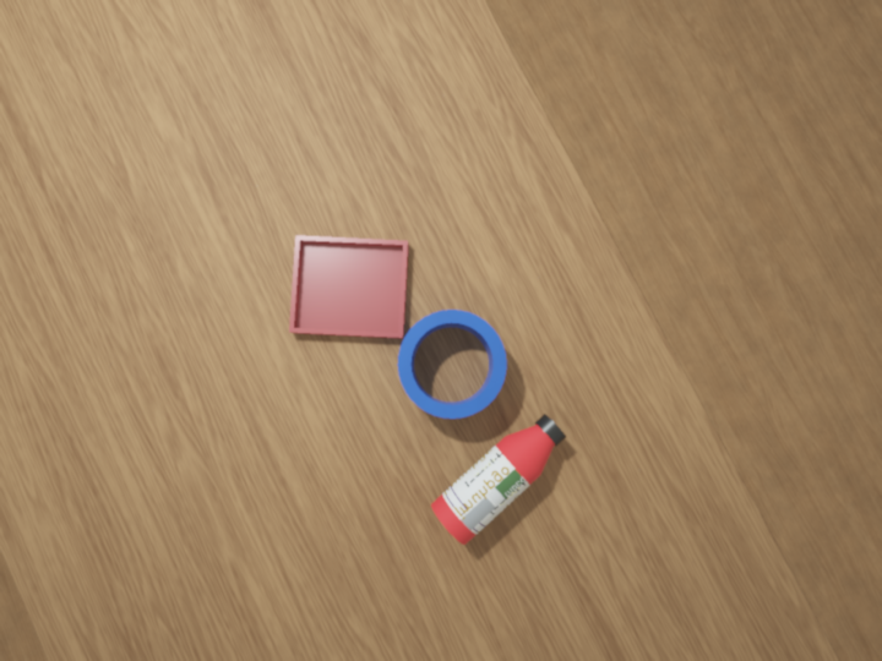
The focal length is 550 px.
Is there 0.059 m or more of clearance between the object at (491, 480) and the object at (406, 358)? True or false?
False.
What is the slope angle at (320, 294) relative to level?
0°.
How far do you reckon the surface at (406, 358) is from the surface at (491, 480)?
0.136 m.
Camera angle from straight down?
4°.
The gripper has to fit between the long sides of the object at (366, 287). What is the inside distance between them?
0.089 m.
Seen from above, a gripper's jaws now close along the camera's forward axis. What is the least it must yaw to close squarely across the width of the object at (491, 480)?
42°.
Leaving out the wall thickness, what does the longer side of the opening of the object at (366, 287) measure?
0.104 m.
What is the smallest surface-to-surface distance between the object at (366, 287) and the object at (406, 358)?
0.005 m.
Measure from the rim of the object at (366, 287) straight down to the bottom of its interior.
0.011 m.
